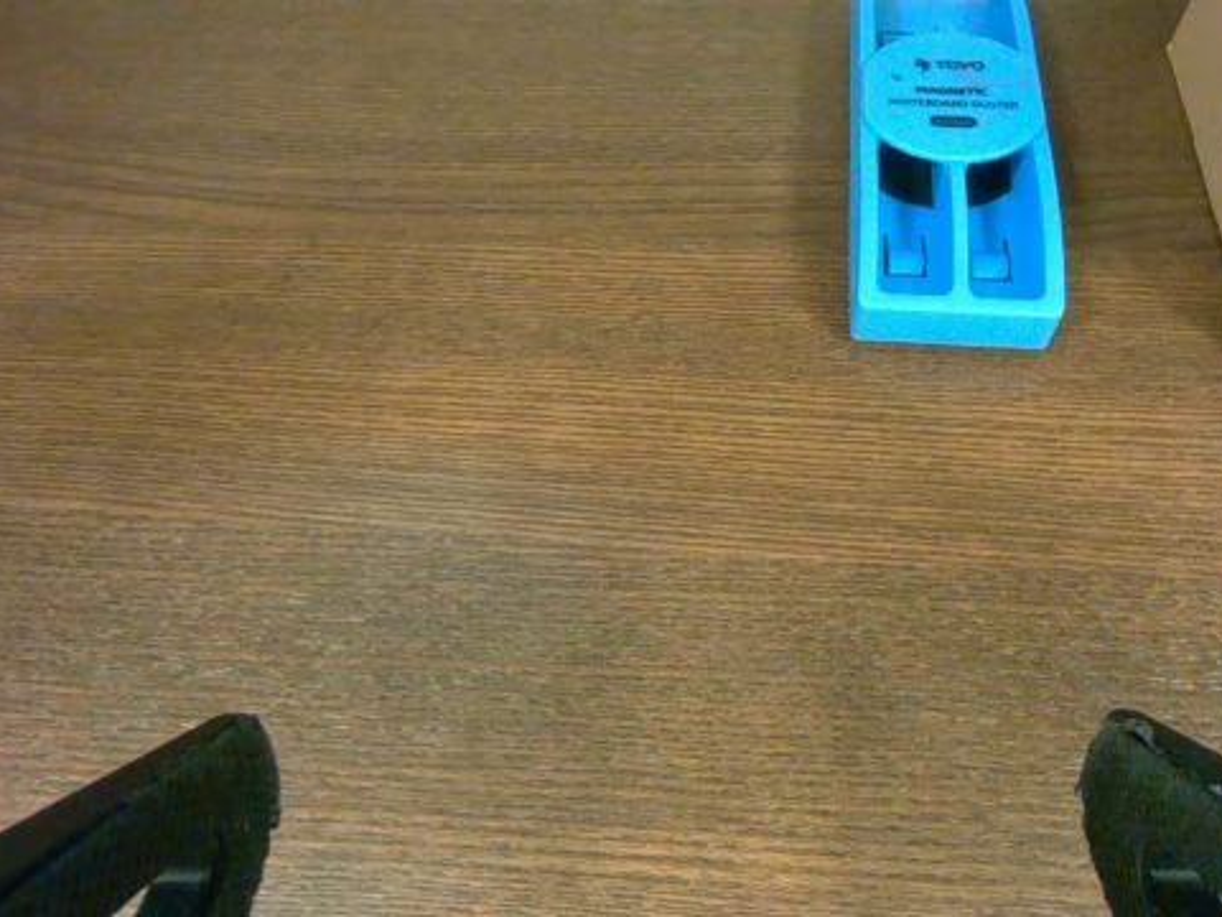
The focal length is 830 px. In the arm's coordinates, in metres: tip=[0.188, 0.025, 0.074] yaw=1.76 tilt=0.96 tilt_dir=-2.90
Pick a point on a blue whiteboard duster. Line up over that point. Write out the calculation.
Blue whiteboard duster: at (955, 194)
Going straight down, the gripper lands at: (709, 825)
Offset right in the image ~ 0.067 m
Offset up in the image ~ 0.154 m
Image right, in the arm's axes = (cos(yaw), sin(yaw)) = (cos(1.76), sin(1.76)) = (-0.188, 0.982)
Image up, in the arm's axes = (-sin(yaw), cos(yaw)) = (-0.982, -0.188)
Move = offset right * image right + offset up * image up = 0.067 * (-0.188, 0.982) + 0.154 * (-0.982, -0.188) = (-0.164, 0.037) m
Target = tip + move = (0.188, 0.025) + (-0.164, 0.037) = (0.024, 0.062) m
Length of the move = sqrt((-0.164)**2 + 0.037**2) = 0.168 m
Already lined up (within 0.02 m)? 0.168 >= 0.02, so no
